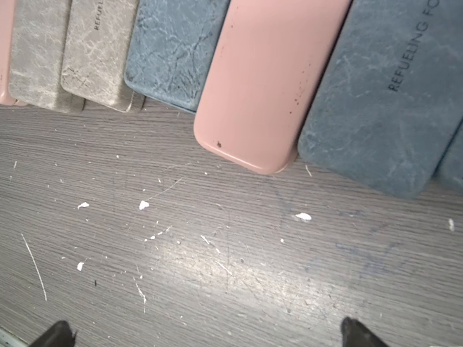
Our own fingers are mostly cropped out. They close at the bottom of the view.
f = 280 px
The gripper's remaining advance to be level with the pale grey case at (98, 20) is 18.1 cm.
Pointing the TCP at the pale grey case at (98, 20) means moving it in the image up.
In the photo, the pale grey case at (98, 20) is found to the left of the gripper.
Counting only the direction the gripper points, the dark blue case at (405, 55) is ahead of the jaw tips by 8.4 cm.
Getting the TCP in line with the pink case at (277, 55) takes 3.5 cm to the right and 7.3 cm up.
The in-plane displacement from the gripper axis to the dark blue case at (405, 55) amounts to 9.2 cm to the right and 7.6 cm up.
